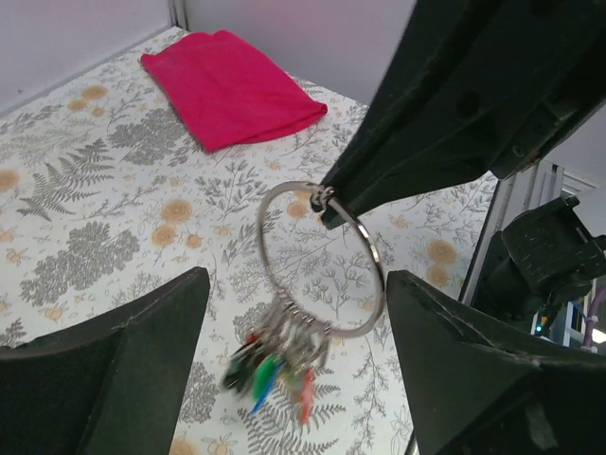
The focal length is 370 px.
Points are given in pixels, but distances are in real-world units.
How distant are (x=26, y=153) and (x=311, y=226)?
16.46 inches

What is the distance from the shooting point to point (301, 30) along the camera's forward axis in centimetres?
68.4

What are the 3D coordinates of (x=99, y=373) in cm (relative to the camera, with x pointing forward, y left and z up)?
(7.2, 4.0, -2.8)

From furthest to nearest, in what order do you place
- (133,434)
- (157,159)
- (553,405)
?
(157,159) → (133,434) → (553,405)

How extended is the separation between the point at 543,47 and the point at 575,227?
31.0 cm

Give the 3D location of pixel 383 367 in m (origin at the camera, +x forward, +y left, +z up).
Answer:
(0.395, -0.083, -0.145)

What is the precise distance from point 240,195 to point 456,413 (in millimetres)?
455

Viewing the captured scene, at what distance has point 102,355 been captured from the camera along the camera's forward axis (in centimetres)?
7.3

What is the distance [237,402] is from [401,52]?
0.34m

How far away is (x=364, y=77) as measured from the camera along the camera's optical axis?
2.243 feet

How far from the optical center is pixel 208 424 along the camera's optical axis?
1.131 feet

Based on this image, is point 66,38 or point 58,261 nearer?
point 58,261

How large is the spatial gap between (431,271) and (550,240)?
0.502 feet

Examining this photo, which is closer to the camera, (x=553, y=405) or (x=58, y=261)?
(x=553, y=405)

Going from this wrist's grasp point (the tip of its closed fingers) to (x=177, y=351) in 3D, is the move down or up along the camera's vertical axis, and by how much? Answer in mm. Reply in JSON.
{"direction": "down", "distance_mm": 18}

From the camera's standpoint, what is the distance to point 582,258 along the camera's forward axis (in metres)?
0.33

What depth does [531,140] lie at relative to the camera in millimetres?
138

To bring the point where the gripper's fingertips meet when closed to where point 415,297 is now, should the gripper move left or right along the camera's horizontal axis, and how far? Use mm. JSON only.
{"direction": "right", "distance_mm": 39}

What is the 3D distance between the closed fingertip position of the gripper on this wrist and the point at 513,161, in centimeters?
10.3

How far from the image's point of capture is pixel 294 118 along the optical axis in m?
0.60

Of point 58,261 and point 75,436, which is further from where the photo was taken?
point 58,261

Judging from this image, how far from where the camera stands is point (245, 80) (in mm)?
642

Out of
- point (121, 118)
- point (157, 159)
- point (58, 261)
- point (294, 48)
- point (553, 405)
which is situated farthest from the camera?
point (294, 48)

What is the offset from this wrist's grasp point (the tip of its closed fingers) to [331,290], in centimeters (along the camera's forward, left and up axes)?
(29.2, -3.5, -5.1)

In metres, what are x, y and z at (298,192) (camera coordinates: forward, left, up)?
(0.527, 0.009, 0.056)

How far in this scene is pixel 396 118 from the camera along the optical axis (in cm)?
13.4

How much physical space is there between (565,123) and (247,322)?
346 millimetres
